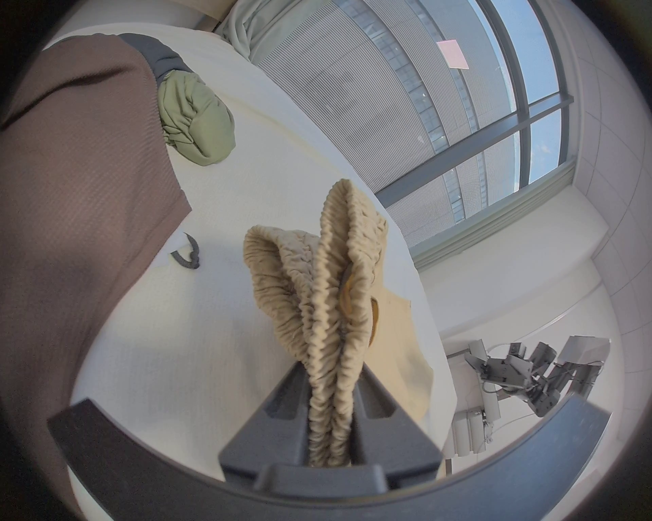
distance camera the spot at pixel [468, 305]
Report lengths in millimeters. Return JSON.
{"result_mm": 1542}
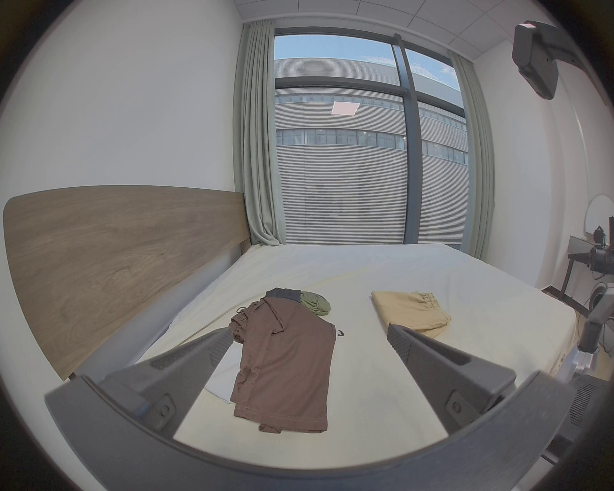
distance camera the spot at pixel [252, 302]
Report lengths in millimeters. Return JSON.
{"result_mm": 610}
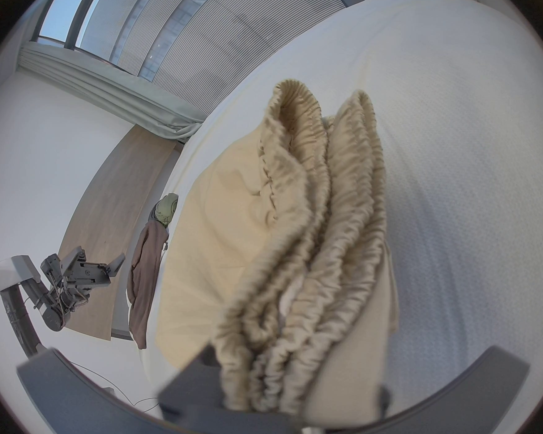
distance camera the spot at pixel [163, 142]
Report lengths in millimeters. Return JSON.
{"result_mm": 1060}
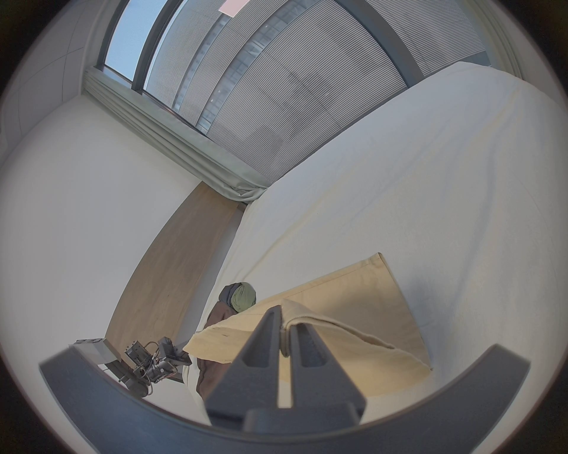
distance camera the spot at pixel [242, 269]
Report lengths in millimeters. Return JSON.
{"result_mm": 711}
